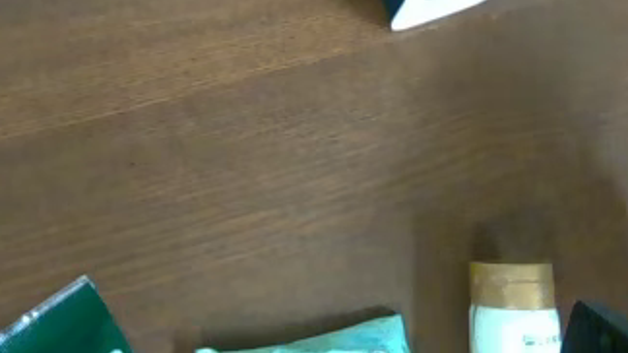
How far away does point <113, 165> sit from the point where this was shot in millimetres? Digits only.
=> 368
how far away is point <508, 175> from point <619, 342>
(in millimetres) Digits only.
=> 366
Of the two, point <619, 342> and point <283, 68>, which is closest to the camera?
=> point <619, 342>
